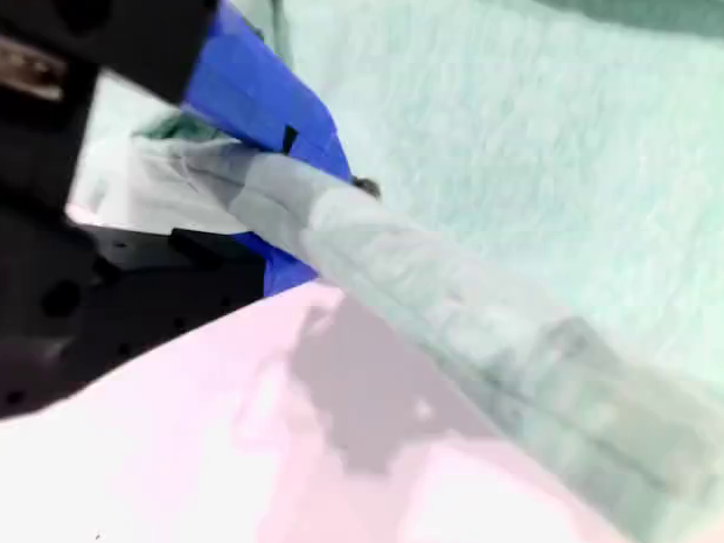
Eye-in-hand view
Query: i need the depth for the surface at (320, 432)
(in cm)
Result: approximately 16.9 centimeters
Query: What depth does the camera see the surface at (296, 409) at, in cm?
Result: approximately 17.5 centimeters
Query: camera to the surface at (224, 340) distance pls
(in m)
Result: approximately 0.197 meters
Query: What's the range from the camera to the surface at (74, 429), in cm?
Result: approximately 24.4 centimeters
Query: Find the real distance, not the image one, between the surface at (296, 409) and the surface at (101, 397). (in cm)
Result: approximately 11.0 centimeters
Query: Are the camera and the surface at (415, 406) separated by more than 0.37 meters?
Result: no
